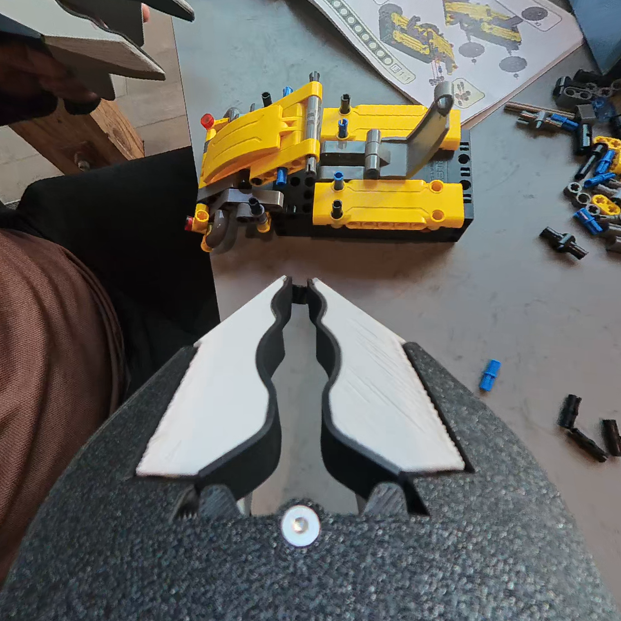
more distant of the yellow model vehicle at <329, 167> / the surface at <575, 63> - The surface at <575, 63>
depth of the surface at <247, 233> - 0.203 m
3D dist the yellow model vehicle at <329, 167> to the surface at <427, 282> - 0.082 m
